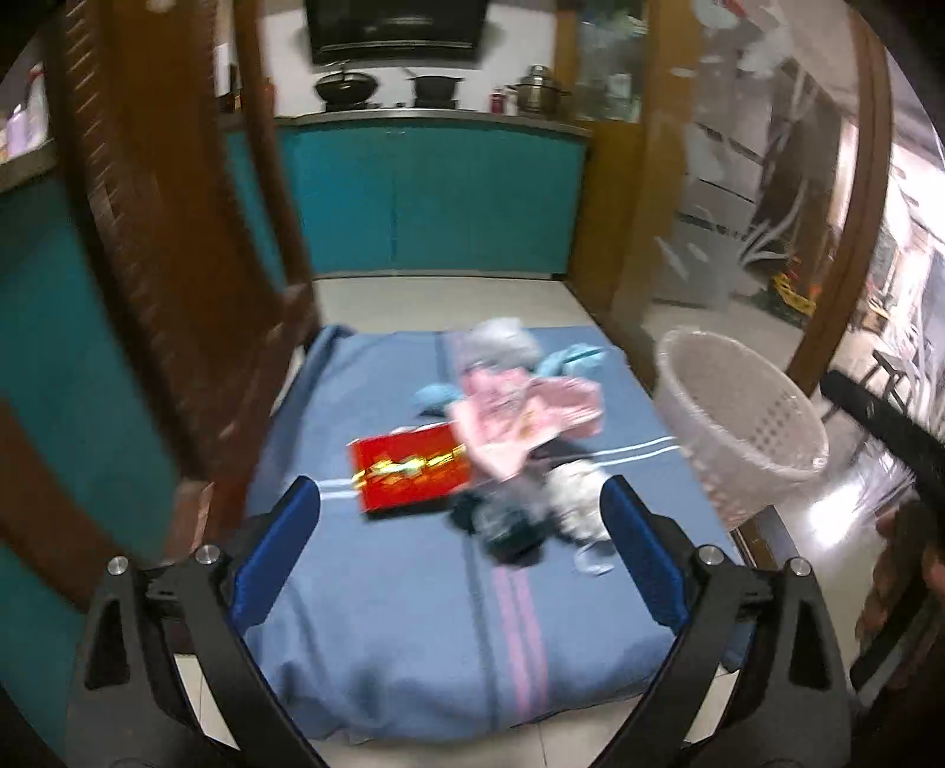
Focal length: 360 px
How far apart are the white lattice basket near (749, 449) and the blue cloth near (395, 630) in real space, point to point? 342mm
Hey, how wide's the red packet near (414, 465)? 55mm
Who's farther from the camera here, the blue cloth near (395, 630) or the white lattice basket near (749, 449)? the white lattice basket
